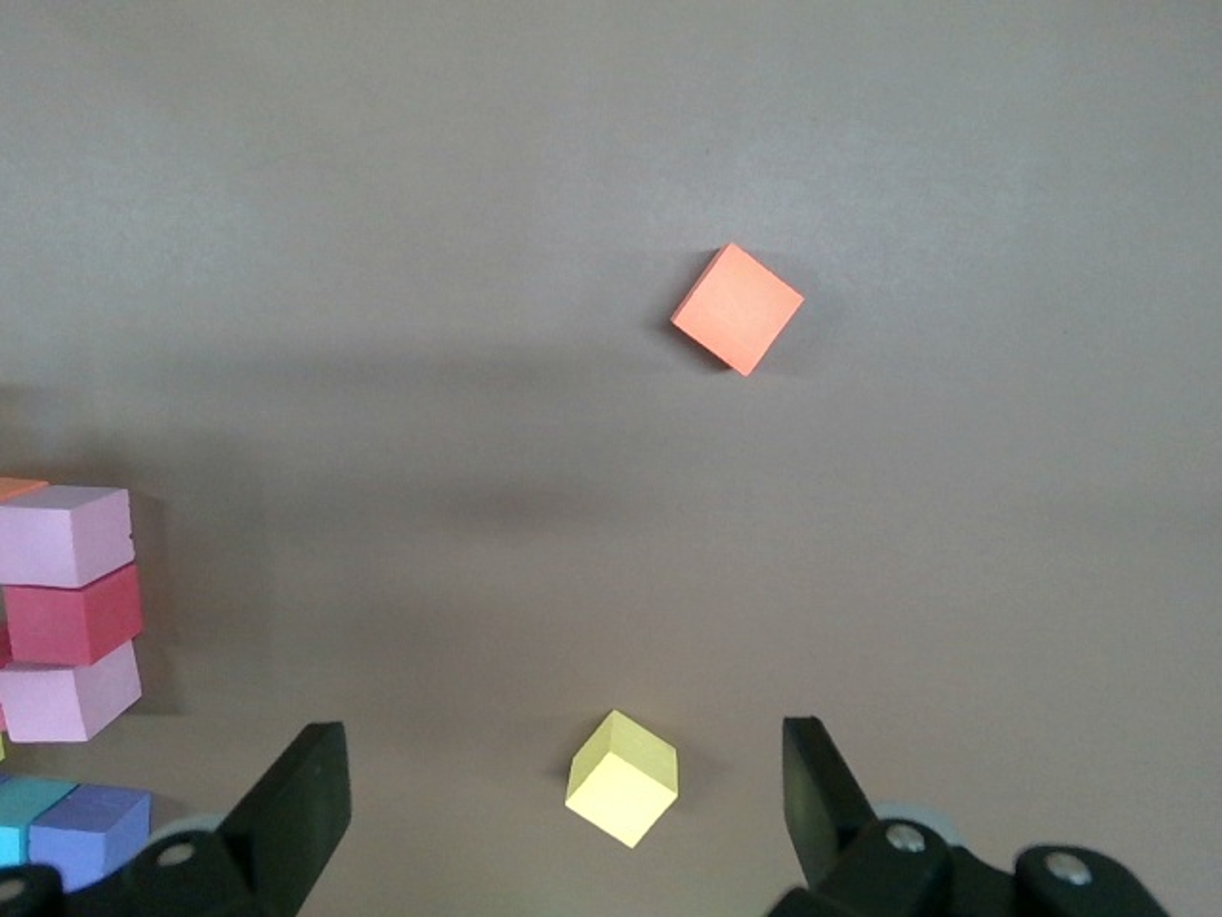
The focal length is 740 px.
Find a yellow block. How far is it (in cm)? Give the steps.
Position in the image: (625, 772)
Edge pixels: (594, 824), (652, 736)
Span in the image = √((652 − 594)² + (824 − 736)²) = 105 px
Real span ≈ 7.8 cm
Distance = focal length × real span / span in the image = 740 × 7.8 / 105 = 55.0 cm
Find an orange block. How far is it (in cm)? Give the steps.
Position in the image: (739, 306)
Edge pixels: (709, 348), (767, 267)
Span in the image = √((767 − 709)² + (348 − 267)²) = 100 px
Real span ≈ 6.2 cm
Distance = focal length × real span / span in the image = 740 × 6.2 / 100 = 45.9 cm
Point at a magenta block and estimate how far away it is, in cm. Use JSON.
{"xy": [65, 535], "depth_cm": 52.0}
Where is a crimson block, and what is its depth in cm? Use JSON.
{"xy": [58, 625], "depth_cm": 53.5}
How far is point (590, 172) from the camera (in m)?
0.509
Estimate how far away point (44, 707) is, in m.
0.549
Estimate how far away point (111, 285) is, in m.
0.542
